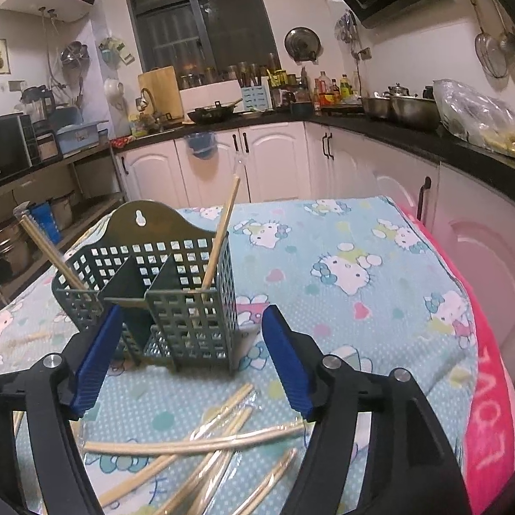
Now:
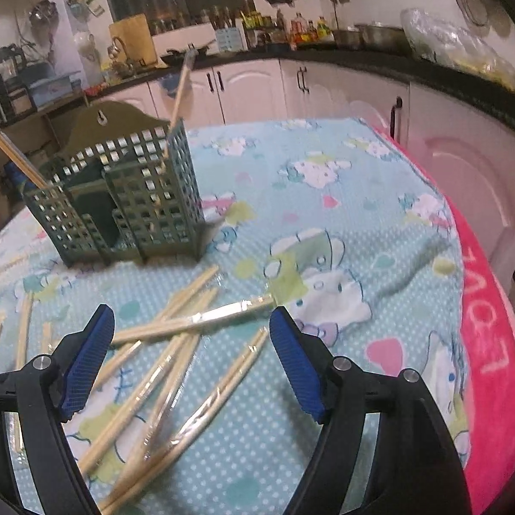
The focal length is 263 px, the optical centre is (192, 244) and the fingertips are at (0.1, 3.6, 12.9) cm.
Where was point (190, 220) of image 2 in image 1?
[228, 333]
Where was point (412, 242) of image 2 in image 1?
[434, 355]
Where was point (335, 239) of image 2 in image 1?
[364, 360]
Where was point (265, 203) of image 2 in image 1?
[298, 310]
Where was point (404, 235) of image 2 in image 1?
[427, 349]
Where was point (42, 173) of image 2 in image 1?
[73, 267]
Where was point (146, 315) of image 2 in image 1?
[180, 428]
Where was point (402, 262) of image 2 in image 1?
[423, 381]
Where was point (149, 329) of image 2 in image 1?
[184, 445]
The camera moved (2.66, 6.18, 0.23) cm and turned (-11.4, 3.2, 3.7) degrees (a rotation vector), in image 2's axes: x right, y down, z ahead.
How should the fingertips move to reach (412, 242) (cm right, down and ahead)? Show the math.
Same point in image 1: (434, 355)
Lens distortion: too large to triangulate
Estimated depth ≈ 18.0 cm
Right of the camera ≈ 20.5 cm
Down from the camera ≈ -0.2 cm
Offset = (right, down, depth) − fingertips = (20.5, -0.2, 18.0) − (0.1, 3.6, 12.9) = (20.4, -3.8, 5.1) cm
Would the fingertips close on that exact spot? no
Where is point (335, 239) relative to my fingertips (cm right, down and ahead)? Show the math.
Same point in image 1: (364, 360)
Lens distortion: too large to triangulate
Estimated depth ≈ 21.3 cm
Right of the camera ≈ 13.0 cm
Down from the camera ≈ -0.4 cm
Offset = (right, down, depth) − fingertips = (13.0, -0.4, 21.3) − (0.1, 3.6, 12.9) = (12.9, -4.0, 8.4) cm
Would the fingertips close on that exact spot? no
